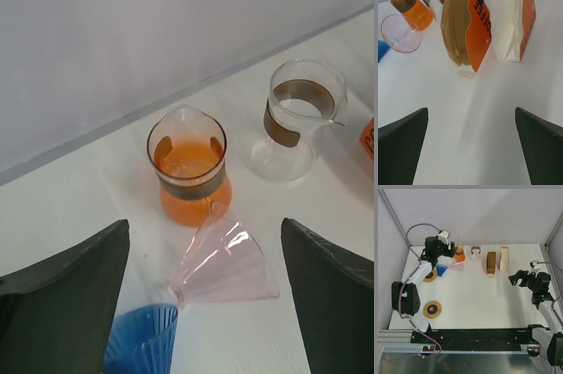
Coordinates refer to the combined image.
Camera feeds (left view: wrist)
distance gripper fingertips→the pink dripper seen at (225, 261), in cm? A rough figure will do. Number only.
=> 22
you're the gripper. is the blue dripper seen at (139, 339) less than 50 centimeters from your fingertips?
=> yep
